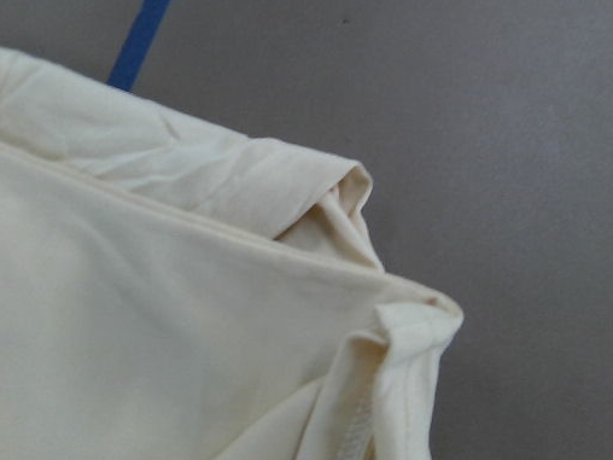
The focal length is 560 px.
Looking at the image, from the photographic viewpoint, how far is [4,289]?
18.0cm

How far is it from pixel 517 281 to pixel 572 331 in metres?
0.026

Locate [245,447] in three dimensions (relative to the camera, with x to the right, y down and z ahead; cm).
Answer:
(-1.8, 6.6, 17.2)

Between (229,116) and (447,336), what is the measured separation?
0.114 meters

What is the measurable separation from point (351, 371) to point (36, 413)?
99 millimetres

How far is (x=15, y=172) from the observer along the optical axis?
0.602 feet

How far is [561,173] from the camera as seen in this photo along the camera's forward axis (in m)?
0.207

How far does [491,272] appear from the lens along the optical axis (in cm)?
20.0

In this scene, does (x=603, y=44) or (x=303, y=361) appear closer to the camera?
(x=303, y=361)

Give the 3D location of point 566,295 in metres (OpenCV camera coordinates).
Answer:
(0.094, 0.024, 0.198)

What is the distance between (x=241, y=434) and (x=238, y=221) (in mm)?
67

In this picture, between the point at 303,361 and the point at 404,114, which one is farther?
the point at 404,114

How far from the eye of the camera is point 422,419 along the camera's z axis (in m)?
0.166

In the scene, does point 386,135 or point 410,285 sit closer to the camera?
point 410,285

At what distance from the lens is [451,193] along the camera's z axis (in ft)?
0.677

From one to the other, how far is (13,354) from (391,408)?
0.387 ft

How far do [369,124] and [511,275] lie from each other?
77 mm

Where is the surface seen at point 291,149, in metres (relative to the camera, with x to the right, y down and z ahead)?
(-0.005, -0.028, 0.195)

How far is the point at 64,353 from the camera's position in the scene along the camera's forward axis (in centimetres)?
18.0

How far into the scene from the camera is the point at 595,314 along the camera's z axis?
0.646 ft

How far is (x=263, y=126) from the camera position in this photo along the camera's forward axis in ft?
0.699
